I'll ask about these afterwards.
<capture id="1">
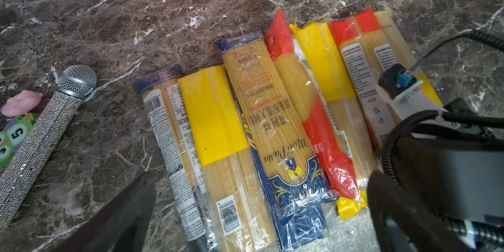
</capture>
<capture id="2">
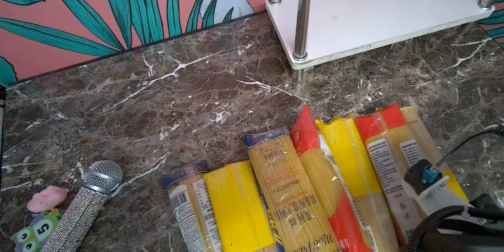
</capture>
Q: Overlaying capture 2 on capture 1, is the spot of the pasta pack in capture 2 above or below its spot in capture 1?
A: Below.
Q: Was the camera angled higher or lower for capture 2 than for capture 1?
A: Higher.
